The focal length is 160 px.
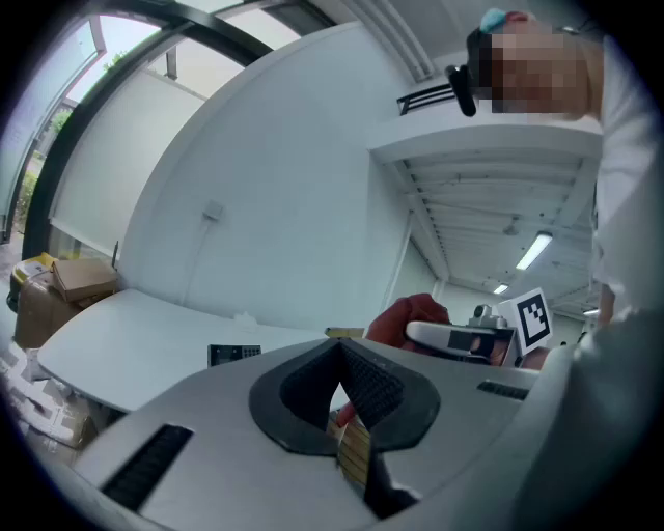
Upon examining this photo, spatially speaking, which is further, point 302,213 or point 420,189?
point 420,189

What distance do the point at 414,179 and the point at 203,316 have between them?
2530 millimetres

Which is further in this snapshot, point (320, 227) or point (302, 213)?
point (320, 227)

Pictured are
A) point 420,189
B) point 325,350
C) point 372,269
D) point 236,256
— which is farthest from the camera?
point 420,189

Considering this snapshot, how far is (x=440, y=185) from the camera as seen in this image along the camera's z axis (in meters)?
1.714

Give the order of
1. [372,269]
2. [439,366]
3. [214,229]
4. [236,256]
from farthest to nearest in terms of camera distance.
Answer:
[372,269]
[236,256]
[214,229]
[439,366]

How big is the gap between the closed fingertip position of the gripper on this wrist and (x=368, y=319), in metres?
1.883

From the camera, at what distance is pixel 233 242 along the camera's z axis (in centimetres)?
75.9

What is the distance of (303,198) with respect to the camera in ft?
3.273

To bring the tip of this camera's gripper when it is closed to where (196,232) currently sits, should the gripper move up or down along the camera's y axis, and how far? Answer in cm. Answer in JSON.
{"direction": "up", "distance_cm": 20.6}

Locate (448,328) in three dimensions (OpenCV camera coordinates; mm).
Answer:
(127, 73, 147)

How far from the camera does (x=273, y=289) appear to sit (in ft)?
3.159

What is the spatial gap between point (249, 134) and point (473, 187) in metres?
2.336

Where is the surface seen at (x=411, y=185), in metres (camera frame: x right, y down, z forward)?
(0.984, -1.031, 1.819)

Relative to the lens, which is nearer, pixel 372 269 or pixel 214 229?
pixel 214 229

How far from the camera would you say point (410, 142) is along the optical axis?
1.095 meters

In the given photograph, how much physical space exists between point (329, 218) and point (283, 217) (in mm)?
374

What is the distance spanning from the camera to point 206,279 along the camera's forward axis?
0.687 metres

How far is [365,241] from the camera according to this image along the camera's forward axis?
1.533 metres

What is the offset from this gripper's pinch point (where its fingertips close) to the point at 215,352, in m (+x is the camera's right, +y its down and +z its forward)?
(-0.336, 0.188, 0.218)

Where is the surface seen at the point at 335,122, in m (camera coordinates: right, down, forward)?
(-0.007, -1.163, 1.036)

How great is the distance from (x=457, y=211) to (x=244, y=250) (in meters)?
2.768

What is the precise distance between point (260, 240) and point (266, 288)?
30.5 centimetres

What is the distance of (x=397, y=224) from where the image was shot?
1.959m

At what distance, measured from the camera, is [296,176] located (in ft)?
3.051

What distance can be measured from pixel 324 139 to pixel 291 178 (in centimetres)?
45.6

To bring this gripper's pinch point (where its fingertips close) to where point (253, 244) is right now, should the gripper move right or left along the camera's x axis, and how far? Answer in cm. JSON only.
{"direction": "left", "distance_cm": 48.4}
